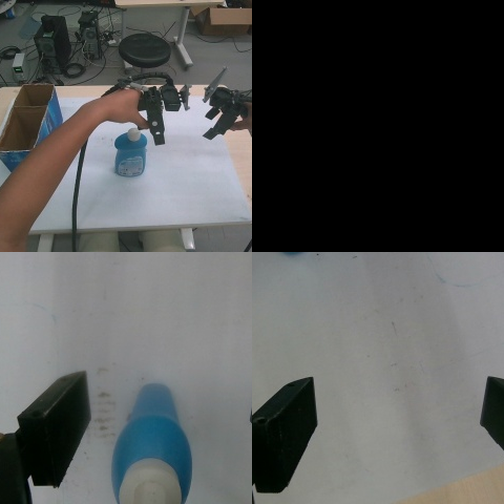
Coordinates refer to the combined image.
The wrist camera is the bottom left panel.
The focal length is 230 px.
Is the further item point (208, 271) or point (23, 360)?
point (23, 360)

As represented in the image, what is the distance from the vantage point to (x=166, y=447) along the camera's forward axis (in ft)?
0.428

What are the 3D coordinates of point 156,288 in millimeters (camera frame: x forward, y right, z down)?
(282, 38, -112)

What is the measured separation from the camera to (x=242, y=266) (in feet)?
0.869

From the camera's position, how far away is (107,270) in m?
0.289

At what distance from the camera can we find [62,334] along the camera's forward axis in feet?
1.001

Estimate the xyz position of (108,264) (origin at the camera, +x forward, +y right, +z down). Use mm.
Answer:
(288, -21, -143)

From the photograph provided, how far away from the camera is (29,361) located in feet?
1.035

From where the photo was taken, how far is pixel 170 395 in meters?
0.268

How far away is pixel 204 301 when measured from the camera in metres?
0.276

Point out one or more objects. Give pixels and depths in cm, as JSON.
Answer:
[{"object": "bottle", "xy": [151, 457], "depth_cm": 12.4}]

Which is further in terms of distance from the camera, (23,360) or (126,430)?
(23,360)

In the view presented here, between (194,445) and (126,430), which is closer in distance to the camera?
(126,430)

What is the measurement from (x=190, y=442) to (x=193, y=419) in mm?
32

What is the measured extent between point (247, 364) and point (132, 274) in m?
0.183

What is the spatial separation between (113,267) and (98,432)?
21.5 cm

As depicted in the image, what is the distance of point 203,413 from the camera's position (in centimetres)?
29.0

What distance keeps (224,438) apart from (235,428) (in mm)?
20
